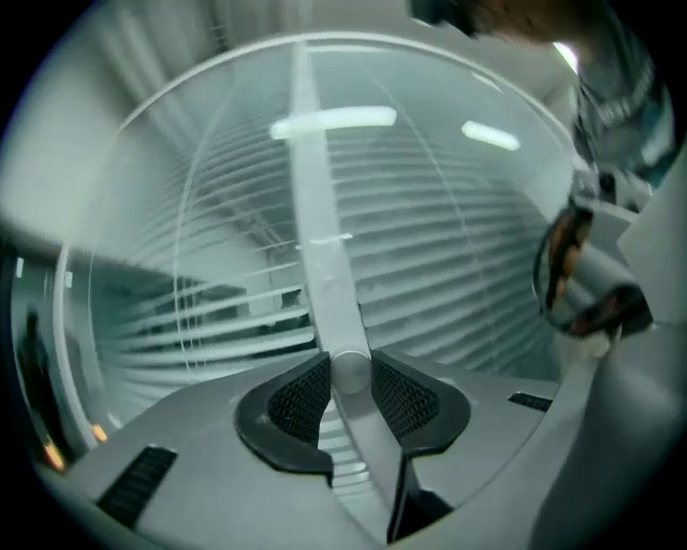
Distance of the point at x=345, y=409 from the lens, in mm? Just the number.
101
Distance of the point at x=408, y=385 from the lens, in mm? Just the number.
68
Distance of the point at x=403, y=404 from the lens, in mm? Just the number.
69
Distance of the point at x=342, y=366 from the lens, in mm? Just the number.
104
